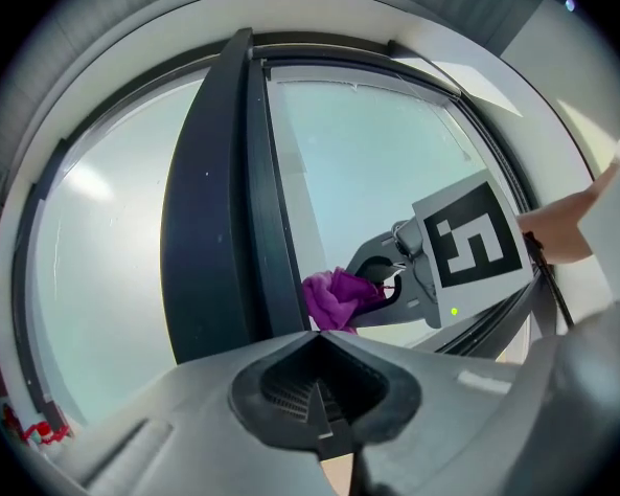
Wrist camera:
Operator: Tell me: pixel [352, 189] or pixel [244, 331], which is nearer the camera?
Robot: pixel [244, 331]
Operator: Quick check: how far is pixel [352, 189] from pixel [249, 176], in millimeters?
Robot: 186 mm
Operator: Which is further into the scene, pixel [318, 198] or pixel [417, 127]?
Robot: pixel [417, 127]
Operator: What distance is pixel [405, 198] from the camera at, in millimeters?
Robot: 283 mm
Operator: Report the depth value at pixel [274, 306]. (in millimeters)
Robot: 130 mm
